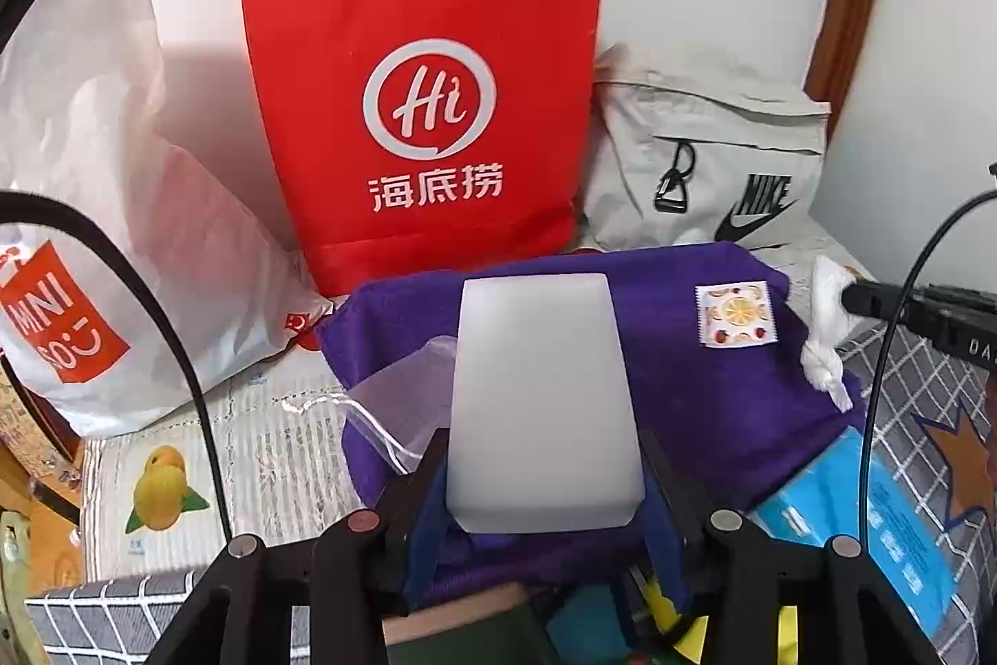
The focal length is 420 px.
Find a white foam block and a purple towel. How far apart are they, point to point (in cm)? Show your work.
White foam block: at (544, 439), depth: about 10.6 cm
Purple towel: at (735, 418), depth: about 27.8 cm
Gap in the image plane: about 14.2 cm
Depth gap = 27.8 - 10.6 = 17.2 cm
Straight-line distance = sqrt(gap in the image plane^2 + depth gap^2) = sqrt(14.2^2 + 17.2^2) = 22.3 cm
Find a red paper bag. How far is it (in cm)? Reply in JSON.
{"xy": [422, 69], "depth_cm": 21.5}
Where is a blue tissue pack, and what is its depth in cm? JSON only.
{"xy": [812, 508], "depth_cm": 18.2}
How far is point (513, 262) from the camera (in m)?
0.318
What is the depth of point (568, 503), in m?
0.098
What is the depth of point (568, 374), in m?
0.118
